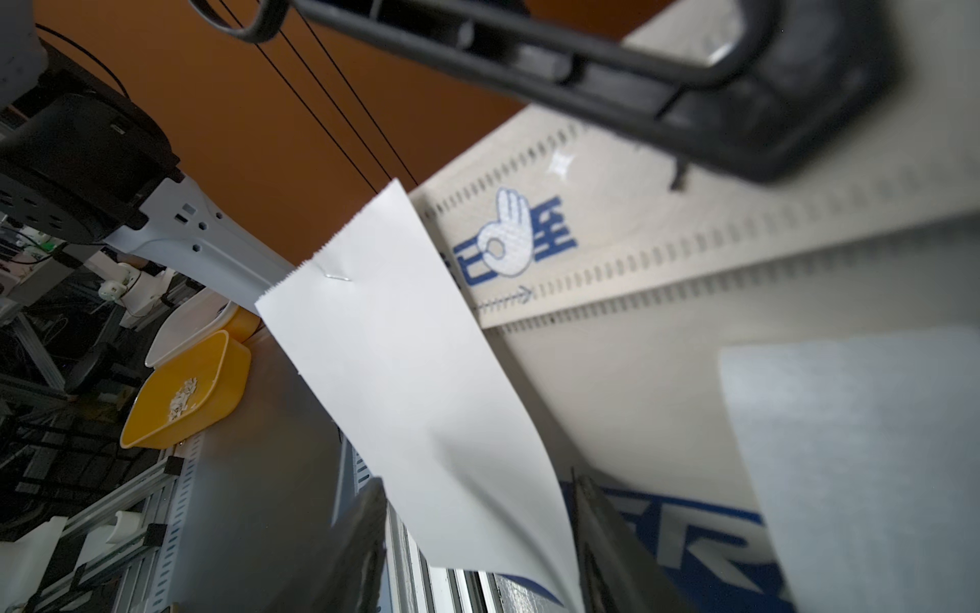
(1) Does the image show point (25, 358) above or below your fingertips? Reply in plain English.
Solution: Point (25, 358) appears above the fingertips in the image.
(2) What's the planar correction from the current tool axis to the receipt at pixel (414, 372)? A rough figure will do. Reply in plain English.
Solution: It needs 2 cm to the left and 3 cm up.
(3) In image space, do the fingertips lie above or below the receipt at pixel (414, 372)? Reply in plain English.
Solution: The fingertips appear below the receipt at pixel (414, 372) in the 2D image.
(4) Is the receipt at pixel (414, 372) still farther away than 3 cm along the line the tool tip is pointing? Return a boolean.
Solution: false
